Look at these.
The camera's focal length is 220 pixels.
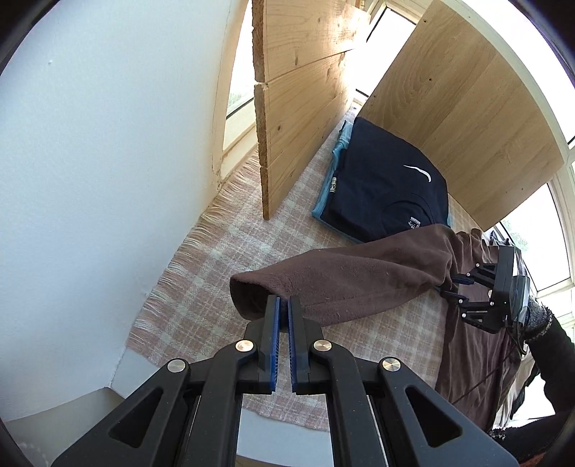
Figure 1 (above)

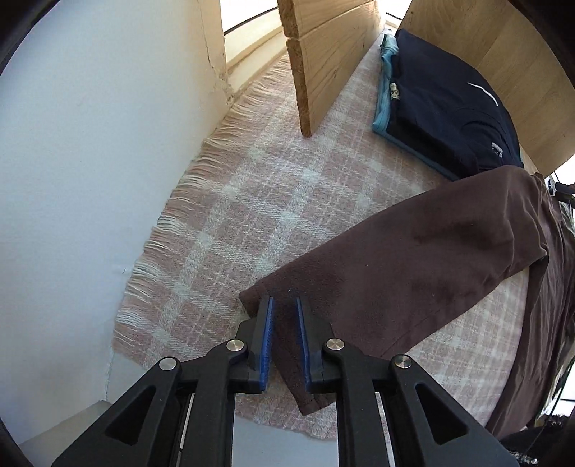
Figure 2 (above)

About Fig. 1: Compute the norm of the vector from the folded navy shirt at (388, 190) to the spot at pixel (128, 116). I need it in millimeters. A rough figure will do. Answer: 359 mm
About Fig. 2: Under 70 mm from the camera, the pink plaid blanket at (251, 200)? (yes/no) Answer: no
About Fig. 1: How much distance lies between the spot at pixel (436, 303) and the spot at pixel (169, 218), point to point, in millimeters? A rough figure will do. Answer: 430 mm
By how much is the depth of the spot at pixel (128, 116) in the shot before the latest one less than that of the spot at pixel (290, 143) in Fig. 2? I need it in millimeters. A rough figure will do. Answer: 80 mm
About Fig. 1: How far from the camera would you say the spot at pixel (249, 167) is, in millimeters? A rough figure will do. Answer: 319 mm
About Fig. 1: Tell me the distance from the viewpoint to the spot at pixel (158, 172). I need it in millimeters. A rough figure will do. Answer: 145 mm
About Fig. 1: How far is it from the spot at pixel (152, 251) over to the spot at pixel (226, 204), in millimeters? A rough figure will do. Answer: 123 mm
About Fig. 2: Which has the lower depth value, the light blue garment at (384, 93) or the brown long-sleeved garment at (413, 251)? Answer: the brown long-sleeved garment
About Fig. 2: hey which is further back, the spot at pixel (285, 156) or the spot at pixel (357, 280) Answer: the spot at pixel (285, 156)
